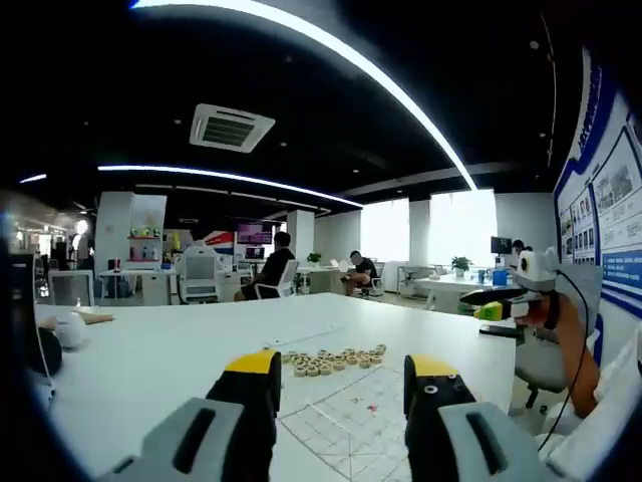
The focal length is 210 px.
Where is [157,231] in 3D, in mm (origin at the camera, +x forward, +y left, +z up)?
(2768, 3200, 507)

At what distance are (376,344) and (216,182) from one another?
509.7 centimetres

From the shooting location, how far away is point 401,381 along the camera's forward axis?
0.378 metres

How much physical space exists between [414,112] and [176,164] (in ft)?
12.419

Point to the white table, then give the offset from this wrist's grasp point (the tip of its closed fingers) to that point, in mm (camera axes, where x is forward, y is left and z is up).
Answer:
(171, 351), offset (267, 433, -192)

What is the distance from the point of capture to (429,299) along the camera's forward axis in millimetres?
2381

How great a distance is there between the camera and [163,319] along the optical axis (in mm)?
591

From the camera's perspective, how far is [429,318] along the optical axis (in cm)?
82.9

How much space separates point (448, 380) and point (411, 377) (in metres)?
0.019

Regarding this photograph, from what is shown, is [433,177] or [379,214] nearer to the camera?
[433,177]

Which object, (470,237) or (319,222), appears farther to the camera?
(319,222)

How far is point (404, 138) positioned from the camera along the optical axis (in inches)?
105.36

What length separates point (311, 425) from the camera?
0.251 meters

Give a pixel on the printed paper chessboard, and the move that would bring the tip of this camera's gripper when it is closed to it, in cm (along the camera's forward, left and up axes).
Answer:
(346,418), offset (14.7, -1.9, -20.4)

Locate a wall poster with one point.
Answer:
(612, 201)

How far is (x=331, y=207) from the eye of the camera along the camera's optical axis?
6.441m

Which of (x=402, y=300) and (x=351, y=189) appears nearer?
(x=402, y=300)

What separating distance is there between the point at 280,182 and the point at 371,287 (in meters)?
2.941

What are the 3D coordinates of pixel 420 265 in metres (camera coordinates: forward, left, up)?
(4.895, -2.060, -0.145)

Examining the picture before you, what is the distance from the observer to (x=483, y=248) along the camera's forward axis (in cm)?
382.5
